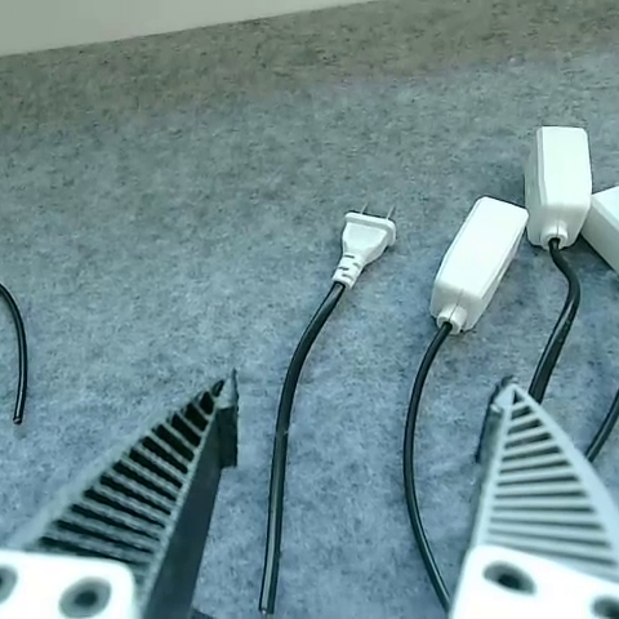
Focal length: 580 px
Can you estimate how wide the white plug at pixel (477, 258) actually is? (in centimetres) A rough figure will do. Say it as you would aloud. two centimetres
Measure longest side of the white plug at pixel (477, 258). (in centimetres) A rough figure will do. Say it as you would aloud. six centimetres
